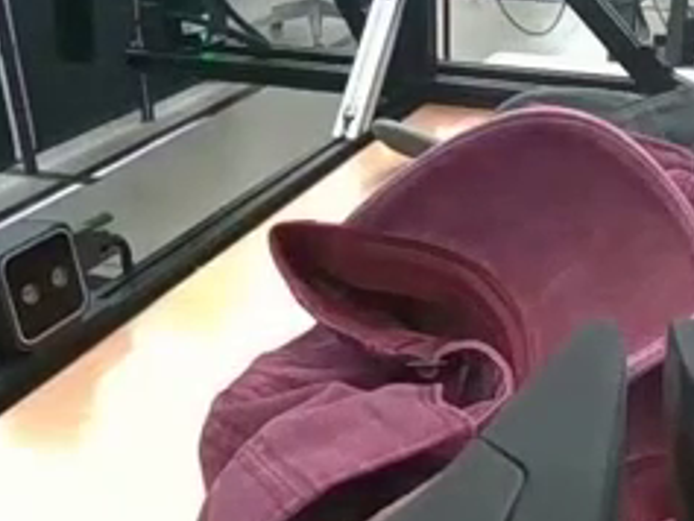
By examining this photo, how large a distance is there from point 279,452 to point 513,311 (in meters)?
0.105

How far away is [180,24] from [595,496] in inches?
35.71

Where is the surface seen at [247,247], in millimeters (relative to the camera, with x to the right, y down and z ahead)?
(-55, -8, 578)

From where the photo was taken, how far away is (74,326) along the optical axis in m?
0.488

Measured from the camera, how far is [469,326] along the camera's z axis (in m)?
0.383

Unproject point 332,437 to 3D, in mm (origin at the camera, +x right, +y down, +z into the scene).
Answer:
(-3, 58, 325)

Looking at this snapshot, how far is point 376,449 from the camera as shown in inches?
12.28

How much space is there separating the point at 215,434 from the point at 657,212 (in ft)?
0.615

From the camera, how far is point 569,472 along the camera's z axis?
6.9 centimetres

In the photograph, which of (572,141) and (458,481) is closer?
(458,481)

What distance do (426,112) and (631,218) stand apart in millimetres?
505

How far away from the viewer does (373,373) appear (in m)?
0.400

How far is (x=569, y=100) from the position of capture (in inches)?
27.15

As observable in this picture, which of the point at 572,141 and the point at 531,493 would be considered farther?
the point at 572,141

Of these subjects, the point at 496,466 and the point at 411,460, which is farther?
the point at 411,460

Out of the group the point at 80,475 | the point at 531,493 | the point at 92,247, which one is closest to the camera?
the point at 531,493

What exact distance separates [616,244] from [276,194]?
34.0 centimetres

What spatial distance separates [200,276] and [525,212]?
0.771 ft

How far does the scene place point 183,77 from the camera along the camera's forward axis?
958 mm

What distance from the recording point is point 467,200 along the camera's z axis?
38.3cm

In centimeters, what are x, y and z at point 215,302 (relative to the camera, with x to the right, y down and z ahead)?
(-6.5, 2.2, 51.9)

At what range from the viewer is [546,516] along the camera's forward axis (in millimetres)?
63

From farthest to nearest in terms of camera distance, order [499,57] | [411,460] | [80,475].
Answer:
[499,57]
[80,475]
[411,460]
